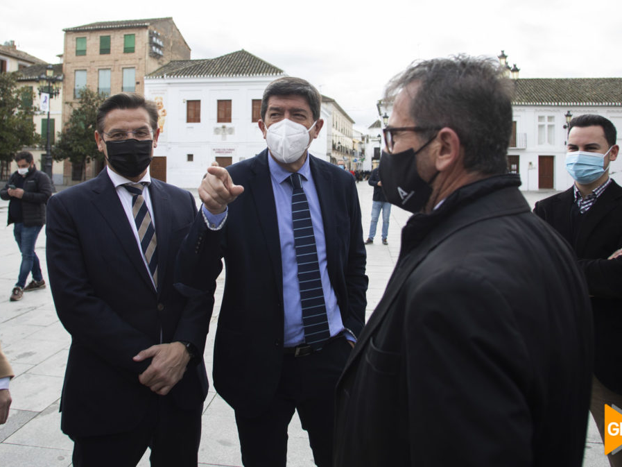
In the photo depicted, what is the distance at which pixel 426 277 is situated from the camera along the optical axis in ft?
3.27

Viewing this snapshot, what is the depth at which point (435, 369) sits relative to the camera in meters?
0.94

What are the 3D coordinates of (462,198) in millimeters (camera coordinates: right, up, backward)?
(367, 86, -1125)

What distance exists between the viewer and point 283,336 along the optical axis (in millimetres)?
2029

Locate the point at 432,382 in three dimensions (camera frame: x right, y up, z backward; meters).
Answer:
(0.25, -0.30, -0.94)

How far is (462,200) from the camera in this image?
1128 mm

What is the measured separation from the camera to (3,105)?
88.5 feet

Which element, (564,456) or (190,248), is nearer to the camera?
(564,456)

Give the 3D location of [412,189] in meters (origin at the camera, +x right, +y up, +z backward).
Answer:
(0.29, 0.13, -1.33)

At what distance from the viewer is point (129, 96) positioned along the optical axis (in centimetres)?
221

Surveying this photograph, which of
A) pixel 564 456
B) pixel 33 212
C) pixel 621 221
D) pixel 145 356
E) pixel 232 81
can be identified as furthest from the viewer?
pixel 232 81

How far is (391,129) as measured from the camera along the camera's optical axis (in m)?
1.28

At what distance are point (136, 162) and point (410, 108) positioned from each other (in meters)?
1.41

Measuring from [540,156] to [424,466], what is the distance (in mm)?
42636

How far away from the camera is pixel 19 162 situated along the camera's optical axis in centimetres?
678

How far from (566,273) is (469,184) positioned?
1.01 ft

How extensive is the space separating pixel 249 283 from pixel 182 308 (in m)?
0.35

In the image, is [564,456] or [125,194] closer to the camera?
[564,456]

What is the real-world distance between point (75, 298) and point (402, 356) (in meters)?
1.41

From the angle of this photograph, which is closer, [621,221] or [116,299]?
[116,299]

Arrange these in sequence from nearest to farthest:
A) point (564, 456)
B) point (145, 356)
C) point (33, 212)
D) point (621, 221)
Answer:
1. point (564, 456)
2. point (145, 356)
3. point (621, 221)
4. point (33, 212)

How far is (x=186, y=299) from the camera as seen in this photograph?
213cm

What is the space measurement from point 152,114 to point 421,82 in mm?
1573
